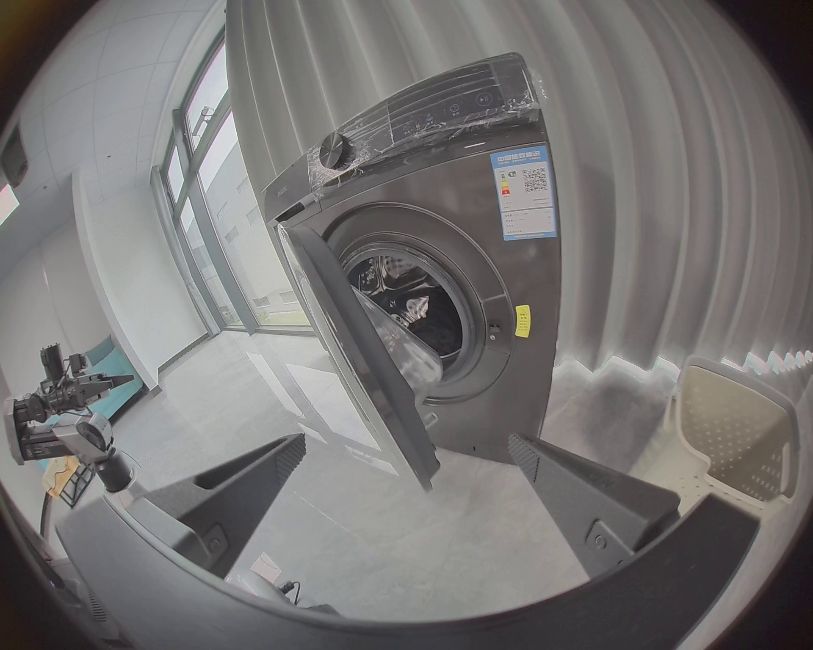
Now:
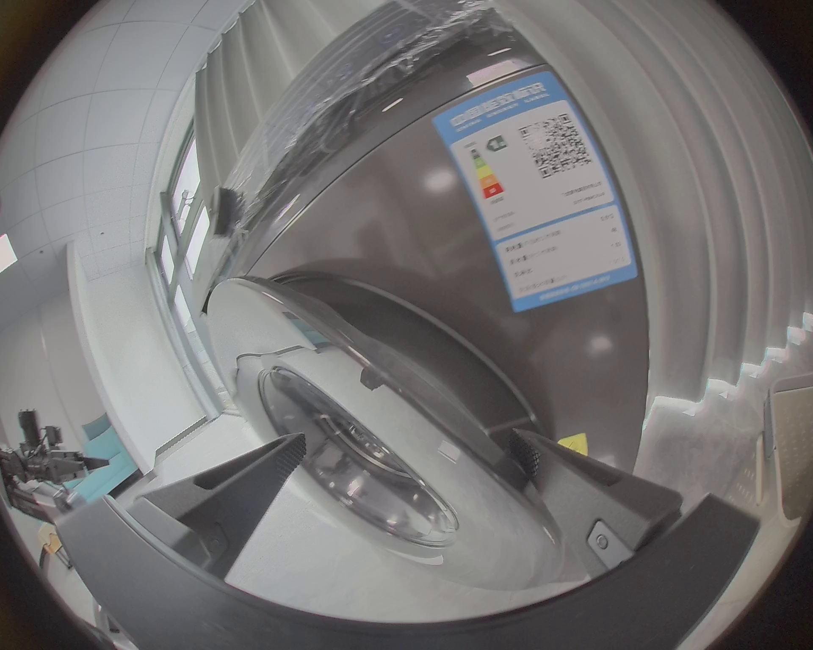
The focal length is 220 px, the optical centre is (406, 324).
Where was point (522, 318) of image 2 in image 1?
[505, 243]
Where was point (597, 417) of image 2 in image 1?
[535, 297]
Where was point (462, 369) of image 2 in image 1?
[477, 263]
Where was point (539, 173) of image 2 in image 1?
[525, 190]
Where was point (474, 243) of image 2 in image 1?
[493, 210]
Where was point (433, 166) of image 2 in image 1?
[485, 175]
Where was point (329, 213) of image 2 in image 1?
[428, 179]
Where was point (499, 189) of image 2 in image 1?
[508, 192]
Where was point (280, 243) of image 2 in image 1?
[389, 184]
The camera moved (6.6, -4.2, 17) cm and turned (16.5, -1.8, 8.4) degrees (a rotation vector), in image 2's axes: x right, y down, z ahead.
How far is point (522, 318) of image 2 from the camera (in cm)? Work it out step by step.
Same point in image 1: (505, 243)
Lens distortion: too large to triangulate
Estimated depth: about 10.6 cm
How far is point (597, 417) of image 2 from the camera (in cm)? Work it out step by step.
Same point in image 1: (535, 297)
Lens distortion: too large to triangulate
Estimated depth: about 10.3 cm
